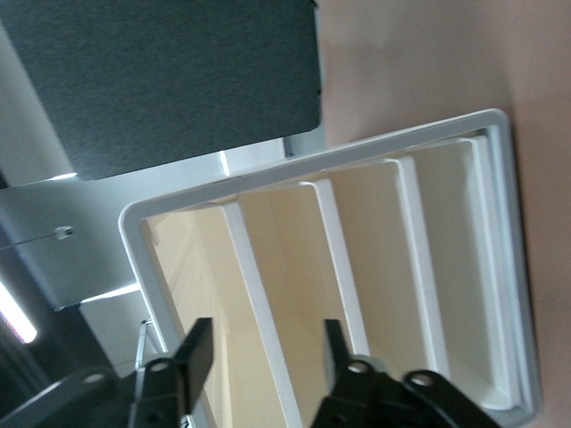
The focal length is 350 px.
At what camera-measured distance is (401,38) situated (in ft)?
1.225

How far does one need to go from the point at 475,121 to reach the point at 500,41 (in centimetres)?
6.4

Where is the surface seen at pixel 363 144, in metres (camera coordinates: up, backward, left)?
(0.052, -0.242, -0.053)

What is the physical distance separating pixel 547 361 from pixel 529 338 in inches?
0.87

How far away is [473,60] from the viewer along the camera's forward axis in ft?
0.939

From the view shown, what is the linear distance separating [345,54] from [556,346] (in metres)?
0.445

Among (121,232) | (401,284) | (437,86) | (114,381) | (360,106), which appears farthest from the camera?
(360,106)

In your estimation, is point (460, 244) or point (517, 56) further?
point (460, 244)

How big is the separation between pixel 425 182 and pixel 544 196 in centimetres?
8.4

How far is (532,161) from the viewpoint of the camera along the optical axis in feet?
0.843

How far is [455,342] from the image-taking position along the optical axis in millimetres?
328

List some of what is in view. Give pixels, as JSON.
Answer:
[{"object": "top drawer", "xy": [183, 268]}]

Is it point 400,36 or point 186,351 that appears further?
point 400,36

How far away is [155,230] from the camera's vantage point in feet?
0.812

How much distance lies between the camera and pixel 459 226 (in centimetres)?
30.5

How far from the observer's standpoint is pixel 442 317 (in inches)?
12.14

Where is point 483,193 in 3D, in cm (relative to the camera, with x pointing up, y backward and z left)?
(1.9, -27.8, -15.8)

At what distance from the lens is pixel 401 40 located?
37.4 centimetres
